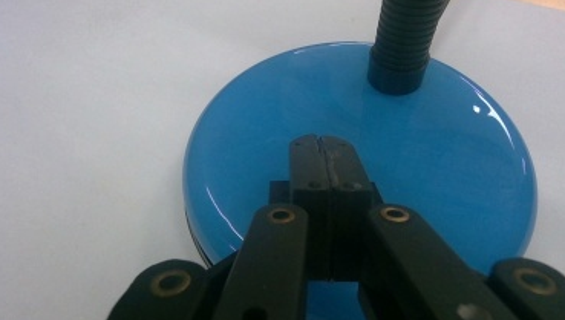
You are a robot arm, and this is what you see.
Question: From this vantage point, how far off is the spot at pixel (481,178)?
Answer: In camera coordinates, the spot at pixel (481,178) has a depth of 11.8 centimeters.

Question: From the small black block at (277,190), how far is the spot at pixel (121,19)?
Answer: Taking depth into account, the small black block at (277,190) and the spot at pixel (121,19) are 20.9 centimeters apart.

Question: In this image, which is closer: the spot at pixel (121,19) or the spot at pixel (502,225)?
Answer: Of the spot at pixel (121,19) and the spot at pixel (502,225), the one in front from the camera's view is the spot at pixel (502,225).

